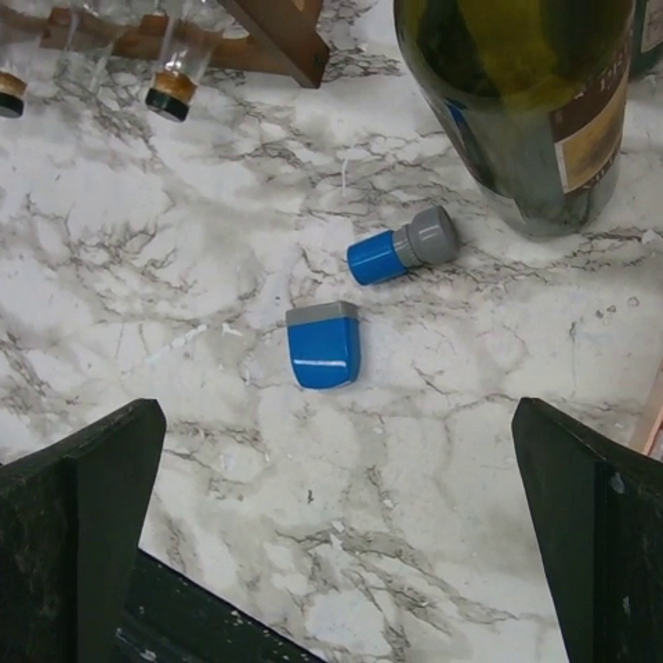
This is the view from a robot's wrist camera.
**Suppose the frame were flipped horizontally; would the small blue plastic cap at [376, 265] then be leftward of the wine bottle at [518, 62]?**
No

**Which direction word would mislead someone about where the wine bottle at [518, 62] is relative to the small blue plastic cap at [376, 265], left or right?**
Left

